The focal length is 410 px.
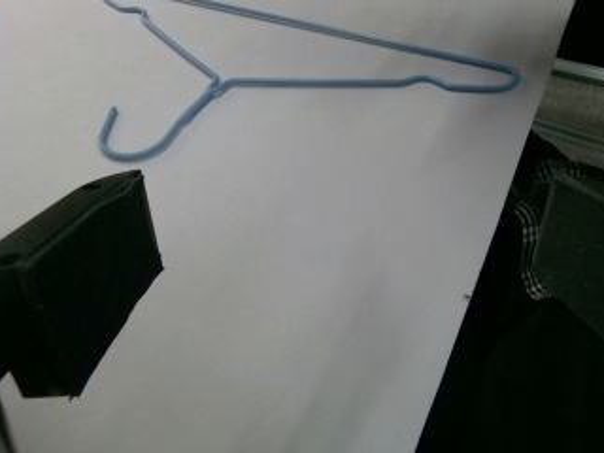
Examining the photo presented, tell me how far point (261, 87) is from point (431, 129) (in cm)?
12.8

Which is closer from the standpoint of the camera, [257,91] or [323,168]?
[323,168]

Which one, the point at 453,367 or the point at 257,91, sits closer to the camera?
the point at 453,367

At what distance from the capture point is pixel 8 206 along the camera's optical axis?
245mm

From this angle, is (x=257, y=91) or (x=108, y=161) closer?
(x=108, y=161)

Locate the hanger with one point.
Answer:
(301, 83)

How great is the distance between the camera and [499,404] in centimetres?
16.5

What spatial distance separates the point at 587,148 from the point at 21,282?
1357mm

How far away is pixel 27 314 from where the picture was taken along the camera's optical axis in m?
0.063

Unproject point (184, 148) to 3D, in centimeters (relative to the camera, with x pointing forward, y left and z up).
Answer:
(26.8, 7.6, 5.0)

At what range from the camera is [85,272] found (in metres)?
0.072

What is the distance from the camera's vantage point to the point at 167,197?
0.796 feet

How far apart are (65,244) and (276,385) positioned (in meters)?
0.126

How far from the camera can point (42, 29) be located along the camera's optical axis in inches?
14.77

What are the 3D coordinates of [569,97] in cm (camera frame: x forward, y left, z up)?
(124.3, -84.3, 40.8)

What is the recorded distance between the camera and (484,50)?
31.9 centimetres

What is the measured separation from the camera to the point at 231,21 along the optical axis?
36.8 cm

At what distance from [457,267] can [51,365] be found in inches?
7.08
